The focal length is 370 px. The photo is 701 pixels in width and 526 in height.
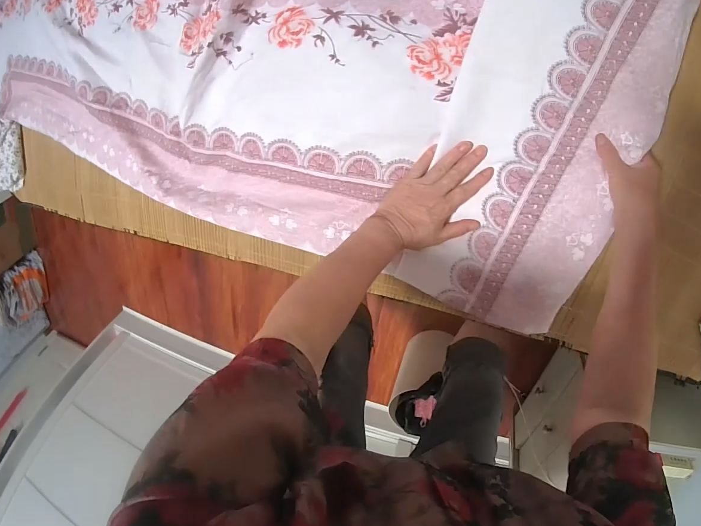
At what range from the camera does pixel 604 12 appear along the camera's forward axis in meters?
0.253

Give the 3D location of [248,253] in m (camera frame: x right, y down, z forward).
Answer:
(-0.176, -0.020, 0.618)

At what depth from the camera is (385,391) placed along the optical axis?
122.6cm

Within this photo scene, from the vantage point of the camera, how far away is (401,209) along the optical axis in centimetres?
46.5

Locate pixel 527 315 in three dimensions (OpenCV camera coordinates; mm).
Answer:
(237, 68, 452)

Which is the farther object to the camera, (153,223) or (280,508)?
(153,223)

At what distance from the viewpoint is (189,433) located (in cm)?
19.0

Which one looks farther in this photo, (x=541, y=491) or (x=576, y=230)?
(x=576, y=230)

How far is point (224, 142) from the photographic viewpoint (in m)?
0.511

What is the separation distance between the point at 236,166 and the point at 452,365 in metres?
0.538

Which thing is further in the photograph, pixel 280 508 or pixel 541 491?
pixel 541 491

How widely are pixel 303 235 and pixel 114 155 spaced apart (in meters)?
0.409

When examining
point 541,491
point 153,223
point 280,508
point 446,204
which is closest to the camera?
point 280,508

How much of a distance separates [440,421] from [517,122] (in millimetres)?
514

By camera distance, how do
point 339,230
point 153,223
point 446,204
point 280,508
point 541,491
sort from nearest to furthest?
point 280,508 → point 541,491 → point 446,204 → point 339,230 → point 153,223

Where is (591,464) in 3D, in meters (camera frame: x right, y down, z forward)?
(0.207, 0.175, 0.235)

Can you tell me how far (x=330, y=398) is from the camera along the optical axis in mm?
581

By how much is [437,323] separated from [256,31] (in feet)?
2.862

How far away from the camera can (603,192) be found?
0.347m

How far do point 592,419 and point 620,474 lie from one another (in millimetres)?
79

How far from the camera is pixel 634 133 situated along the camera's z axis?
31.9cm

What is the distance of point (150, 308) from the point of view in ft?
4.690

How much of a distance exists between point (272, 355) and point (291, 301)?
73 mm
